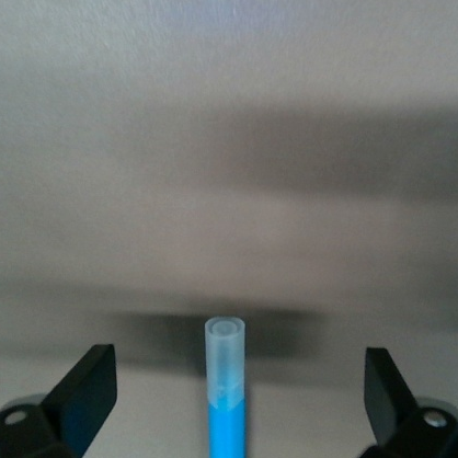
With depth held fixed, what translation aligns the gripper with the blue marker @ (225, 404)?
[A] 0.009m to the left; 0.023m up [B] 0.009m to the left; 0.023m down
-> [B] 0.009m to the left; 0.023m down
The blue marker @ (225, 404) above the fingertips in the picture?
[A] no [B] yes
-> [A] no
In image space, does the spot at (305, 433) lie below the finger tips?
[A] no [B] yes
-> [B] yes
